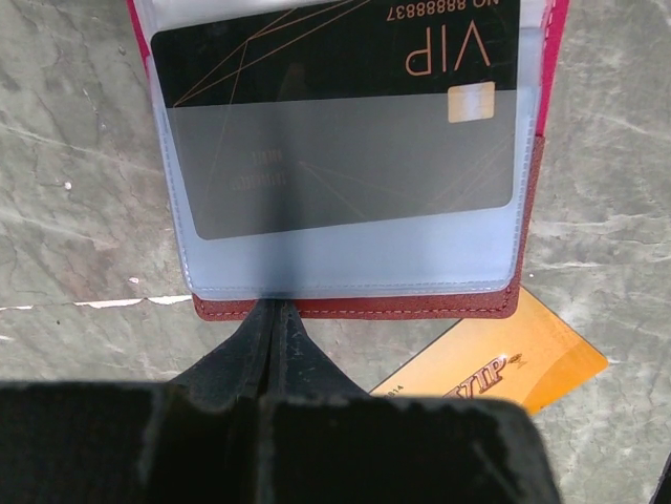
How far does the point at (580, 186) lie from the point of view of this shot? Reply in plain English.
The point at (580, 186) has a depth from the camera of 136 mm.
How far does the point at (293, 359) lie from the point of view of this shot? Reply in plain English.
The point at (293, 359) has a depth from the camera of 91 mm.
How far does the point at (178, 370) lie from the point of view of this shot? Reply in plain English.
The point at (178, 370) has a depth from the camera of 166 mm.
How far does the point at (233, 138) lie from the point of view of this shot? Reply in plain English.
The point at (233, 138) has a depth from the camera of 113 mm.
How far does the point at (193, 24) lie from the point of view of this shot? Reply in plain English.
The point at (193, 24) has a depth from the camera of 103 mm.
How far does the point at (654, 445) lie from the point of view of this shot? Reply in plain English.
The point at (654, 445) has a depth from the camera of 188 mm.
